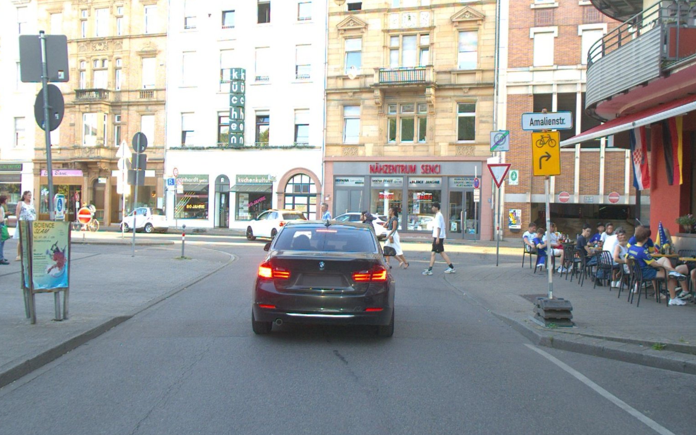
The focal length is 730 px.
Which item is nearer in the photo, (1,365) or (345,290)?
(1,365)

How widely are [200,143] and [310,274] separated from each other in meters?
42.2

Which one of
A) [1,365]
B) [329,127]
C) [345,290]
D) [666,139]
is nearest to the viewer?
[1,365]

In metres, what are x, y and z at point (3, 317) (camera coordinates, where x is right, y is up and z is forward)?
(-4.56, -1.26, 9.86)

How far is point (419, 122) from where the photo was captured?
144 ft

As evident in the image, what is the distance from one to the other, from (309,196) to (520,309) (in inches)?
1352

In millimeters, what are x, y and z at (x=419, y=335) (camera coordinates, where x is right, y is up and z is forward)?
(928, -1449, 9472)

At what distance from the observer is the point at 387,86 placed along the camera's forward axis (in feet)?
142

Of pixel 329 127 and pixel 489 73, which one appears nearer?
pixel 489 73

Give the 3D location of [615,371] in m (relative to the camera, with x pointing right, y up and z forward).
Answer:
(2.84, -1.55, 7.73)

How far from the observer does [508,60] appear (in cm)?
4168

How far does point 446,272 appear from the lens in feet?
65.3

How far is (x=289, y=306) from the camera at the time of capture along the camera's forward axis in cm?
847

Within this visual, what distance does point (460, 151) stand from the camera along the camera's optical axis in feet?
140

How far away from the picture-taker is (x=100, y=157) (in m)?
51.1

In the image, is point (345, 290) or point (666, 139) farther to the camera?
point (666, 139)

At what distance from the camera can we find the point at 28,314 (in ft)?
33.5

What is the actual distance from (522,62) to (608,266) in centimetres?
2795

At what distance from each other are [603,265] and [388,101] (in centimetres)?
2990

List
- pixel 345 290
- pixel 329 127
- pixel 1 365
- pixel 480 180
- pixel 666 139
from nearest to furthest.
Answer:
pixel 1 365, pixel 345 290, pixel 666 139, pixel 480 180, pixel 329 127

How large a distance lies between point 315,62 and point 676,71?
1368 inches

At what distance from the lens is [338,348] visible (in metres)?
8.28

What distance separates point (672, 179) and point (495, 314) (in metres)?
6.03
